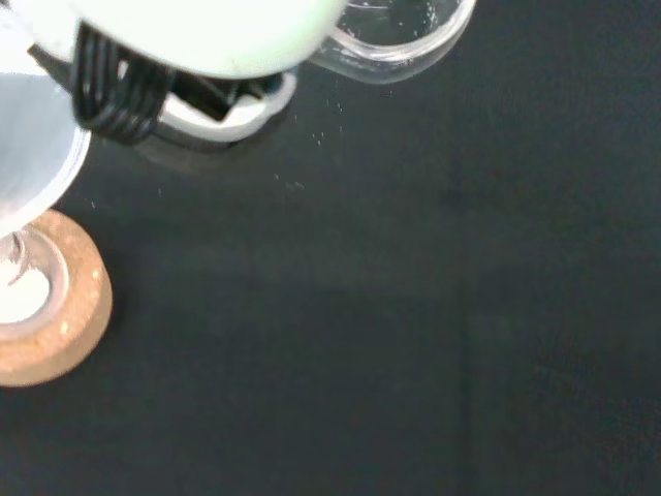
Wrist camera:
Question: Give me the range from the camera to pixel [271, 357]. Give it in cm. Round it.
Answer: 33 cm

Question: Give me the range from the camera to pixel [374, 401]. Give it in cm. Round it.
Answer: 33 cm

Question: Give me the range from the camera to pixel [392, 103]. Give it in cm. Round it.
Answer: 41 cm

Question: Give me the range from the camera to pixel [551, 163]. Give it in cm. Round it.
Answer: 41 cm

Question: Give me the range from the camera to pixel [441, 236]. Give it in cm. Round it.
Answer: 37 cm

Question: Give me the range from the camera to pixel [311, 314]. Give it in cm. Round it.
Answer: 34 cm

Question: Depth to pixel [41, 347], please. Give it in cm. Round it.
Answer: 28 cm

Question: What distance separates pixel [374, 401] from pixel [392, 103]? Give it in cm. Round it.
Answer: 19 cm

